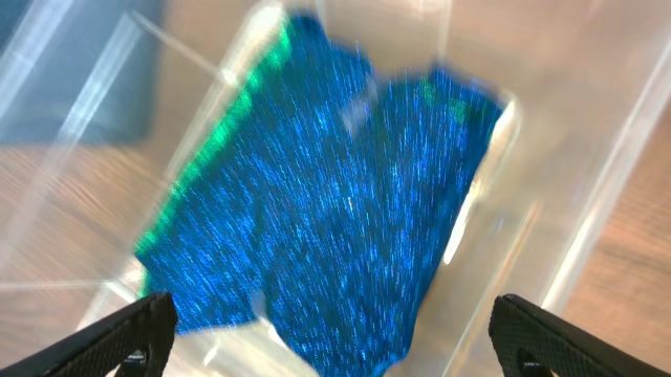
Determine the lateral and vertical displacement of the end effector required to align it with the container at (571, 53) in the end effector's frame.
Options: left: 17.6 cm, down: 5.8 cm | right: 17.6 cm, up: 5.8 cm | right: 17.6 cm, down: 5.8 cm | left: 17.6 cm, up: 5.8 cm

right: 17.6 cm, up: 5.8 cm

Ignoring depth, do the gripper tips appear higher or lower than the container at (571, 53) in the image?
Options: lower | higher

lower

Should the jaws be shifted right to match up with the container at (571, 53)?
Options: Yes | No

Yes

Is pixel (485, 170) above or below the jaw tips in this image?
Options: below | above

above

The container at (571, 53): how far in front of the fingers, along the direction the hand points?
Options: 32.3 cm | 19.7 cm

19.7 cm

